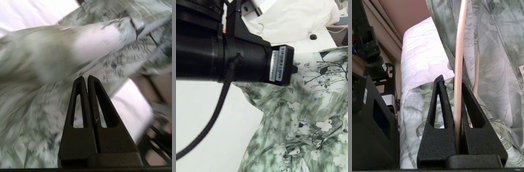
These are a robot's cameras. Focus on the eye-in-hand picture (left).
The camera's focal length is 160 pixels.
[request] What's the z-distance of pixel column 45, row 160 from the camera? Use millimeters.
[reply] About 385mm
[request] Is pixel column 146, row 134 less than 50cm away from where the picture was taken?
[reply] No
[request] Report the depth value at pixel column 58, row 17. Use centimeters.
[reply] About 55.0cm
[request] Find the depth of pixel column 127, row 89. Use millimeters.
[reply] About 643mm
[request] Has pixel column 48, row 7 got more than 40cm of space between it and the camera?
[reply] Yes
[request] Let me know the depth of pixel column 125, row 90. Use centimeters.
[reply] About 63.3cm
